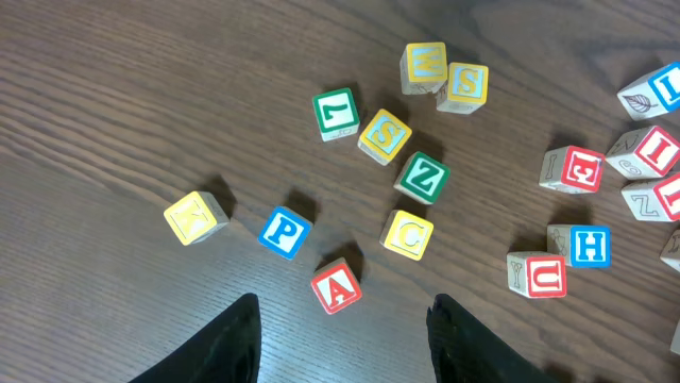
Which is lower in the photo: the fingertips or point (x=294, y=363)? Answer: Point (x=294, y=363).
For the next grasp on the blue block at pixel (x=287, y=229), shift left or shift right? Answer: Left.
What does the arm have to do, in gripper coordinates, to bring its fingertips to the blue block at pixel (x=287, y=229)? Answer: Left by 0.040 m, down by 0.065 m, forward by 0.147 m.
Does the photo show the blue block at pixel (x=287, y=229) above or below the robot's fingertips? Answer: Above.
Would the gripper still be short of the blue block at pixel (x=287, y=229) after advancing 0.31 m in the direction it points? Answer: No.
